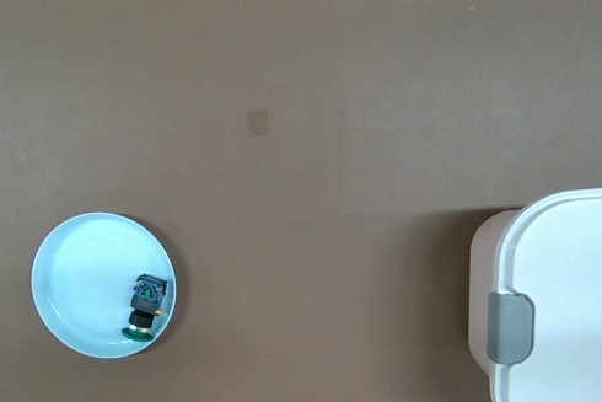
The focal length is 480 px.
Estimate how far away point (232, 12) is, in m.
0.543
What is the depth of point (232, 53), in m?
0.550
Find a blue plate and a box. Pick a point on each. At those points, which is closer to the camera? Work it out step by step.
Blue plate: pixel (82, 278), depth ≈ 60.8 cm
Box: pixel (568, 327), depth ≈ 42.0 cm
Compare the depths: 42.0 < 60.8
Answer: box
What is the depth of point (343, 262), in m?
0.579
